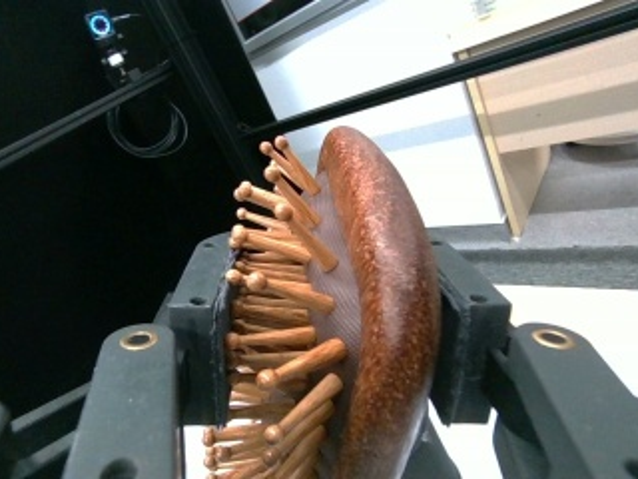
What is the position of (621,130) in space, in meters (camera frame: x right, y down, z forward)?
(0.818, -0.296, 1.251)

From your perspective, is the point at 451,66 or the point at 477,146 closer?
the point at 451,66

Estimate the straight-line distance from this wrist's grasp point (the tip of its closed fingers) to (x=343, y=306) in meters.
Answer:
0.027

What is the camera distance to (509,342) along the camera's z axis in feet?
0.266

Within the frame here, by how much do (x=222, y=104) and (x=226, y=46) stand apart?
18.7cm

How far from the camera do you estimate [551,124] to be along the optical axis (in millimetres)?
1324

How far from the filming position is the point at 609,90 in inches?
47.34

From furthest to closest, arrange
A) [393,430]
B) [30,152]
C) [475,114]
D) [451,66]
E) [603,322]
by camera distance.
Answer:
[475,114] → [30,152] → [451,66] → [603,322] → [393,430]

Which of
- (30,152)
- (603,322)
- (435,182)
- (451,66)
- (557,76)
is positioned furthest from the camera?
(435,182)

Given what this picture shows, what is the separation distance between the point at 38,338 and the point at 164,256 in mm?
468

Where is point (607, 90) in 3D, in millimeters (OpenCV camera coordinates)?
(754, -392, 1206)

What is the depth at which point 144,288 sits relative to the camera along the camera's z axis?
1433 mm

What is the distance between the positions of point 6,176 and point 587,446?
1.389m

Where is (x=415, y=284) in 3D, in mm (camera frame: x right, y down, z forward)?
(16, 8, 75)

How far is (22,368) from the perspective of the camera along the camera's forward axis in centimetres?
114.5

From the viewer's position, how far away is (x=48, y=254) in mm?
1196

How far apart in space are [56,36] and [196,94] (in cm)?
43.9

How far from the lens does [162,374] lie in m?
0.064

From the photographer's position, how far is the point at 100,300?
51.78 inches

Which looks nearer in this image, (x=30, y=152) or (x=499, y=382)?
(x=499, y=382)

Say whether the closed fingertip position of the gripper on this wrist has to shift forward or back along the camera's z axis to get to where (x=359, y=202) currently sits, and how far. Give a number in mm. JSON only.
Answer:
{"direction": "back", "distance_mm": 26}

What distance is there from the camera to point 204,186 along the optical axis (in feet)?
5.212

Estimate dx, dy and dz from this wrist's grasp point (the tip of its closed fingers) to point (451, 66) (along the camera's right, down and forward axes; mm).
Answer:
(304, -404, 911)

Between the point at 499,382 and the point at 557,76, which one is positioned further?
the point at 557,76

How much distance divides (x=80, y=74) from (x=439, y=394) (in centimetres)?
148.9

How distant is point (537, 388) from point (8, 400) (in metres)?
1.445

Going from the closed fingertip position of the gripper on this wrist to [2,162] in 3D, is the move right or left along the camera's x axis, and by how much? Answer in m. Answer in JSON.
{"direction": "left", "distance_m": 0.824}
